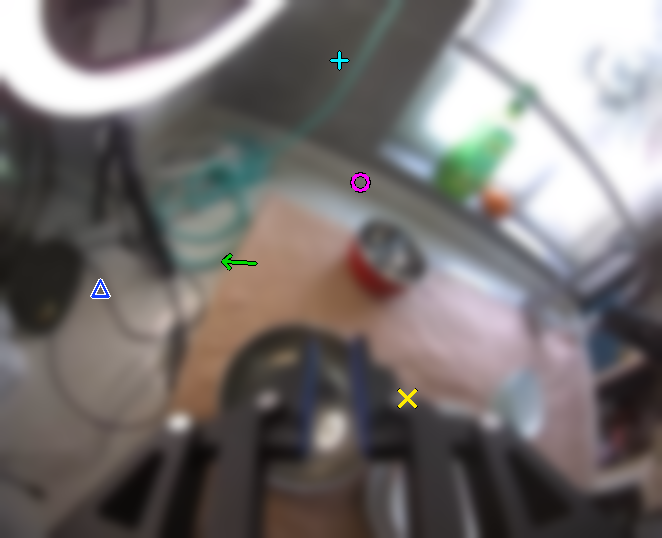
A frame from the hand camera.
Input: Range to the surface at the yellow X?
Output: 75 mm
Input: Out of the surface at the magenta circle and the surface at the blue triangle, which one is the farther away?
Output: The surface at the magenta circle
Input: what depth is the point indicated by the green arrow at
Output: 365 mm
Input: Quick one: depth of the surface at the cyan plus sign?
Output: 384 mm
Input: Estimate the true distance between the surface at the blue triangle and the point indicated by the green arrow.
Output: 173 mm
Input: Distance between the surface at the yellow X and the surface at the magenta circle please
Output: 524 mm
